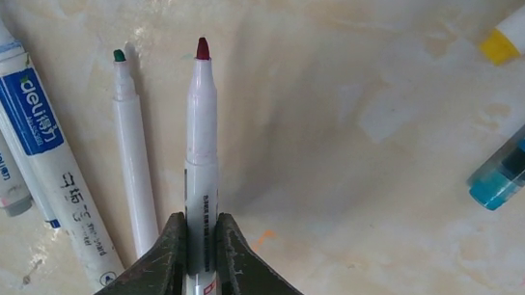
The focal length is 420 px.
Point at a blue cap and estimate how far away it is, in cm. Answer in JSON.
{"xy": [493, 189], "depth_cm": 12.5}
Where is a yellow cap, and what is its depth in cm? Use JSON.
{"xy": [498, 48], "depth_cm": 10.7}
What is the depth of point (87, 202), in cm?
15.8
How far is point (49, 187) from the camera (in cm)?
15.1
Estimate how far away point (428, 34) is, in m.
0.115
